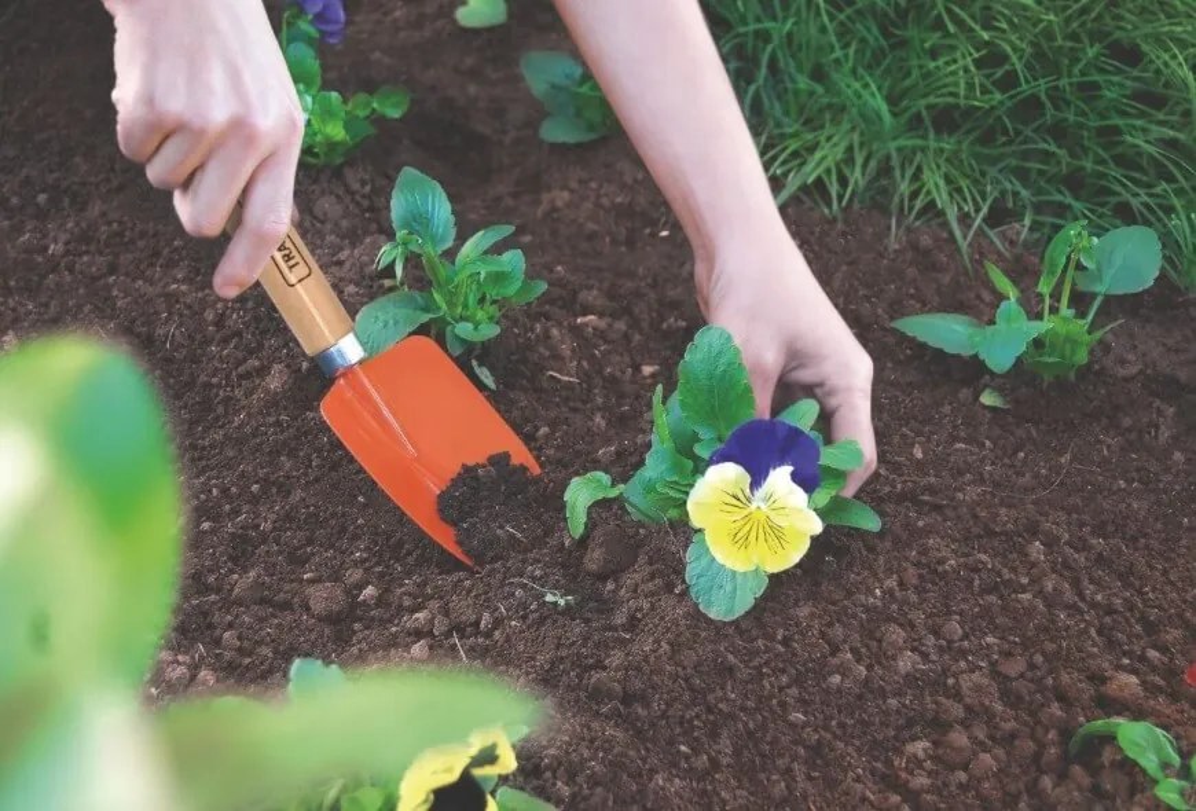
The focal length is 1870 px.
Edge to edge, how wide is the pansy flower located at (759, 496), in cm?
5.7 cm

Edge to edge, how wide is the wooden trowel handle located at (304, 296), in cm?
2.7 cm

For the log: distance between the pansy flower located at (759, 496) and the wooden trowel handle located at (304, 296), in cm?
25.1 cm

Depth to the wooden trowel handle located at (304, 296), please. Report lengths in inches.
35.9 in

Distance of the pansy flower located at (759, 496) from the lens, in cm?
82.3 cm

